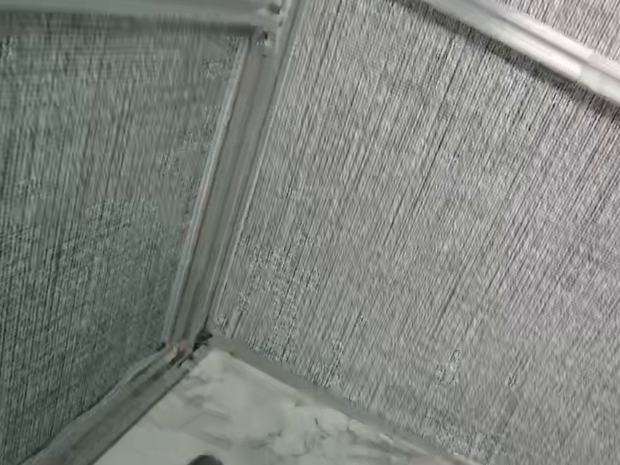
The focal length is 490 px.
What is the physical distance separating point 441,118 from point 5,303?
396mm

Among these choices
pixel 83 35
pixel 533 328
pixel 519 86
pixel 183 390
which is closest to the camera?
pixel 83 35

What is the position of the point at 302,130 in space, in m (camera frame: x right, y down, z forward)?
(-0.003, -0.110, 0.580)

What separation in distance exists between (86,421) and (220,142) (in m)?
0.297

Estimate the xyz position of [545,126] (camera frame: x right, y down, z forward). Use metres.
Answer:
(0.247, -0.105, 0.467)

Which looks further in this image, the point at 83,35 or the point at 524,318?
the point at 524,318

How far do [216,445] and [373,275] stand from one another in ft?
0.752

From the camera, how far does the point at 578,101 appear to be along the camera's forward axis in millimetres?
446

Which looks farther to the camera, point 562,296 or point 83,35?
point 562,296

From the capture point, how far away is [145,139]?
48.4 cm

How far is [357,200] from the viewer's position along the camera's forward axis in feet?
1.899

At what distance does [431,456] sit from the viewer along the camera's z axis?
0.595m

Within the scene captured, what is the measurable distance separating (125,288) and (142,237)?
0.176 ft

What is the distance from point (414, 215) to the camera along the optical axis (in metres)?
0.556

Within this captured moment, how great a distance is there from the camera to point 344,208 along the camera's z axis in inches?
23.17

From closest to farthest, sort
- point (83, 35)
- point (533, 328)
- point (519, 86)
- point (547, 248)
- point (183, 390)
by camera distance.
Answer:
point (83, 35) → point (519, 86) → point (547, 248) → point (533, 328) → point (183, 390)

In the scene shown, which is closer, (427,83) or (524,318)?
(427,83)

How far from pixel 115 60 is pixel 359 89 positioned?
235mm

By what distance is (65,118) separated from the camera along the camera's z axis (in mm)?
399

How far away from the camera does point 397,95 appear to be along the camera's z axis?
523 millimetres

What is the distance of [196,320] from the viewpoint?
0.674 meters

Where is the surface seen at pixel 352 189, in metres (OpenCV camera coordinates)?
(0.054, -0.047, 0.577)

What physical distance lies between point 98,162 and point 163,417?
0.868 feet
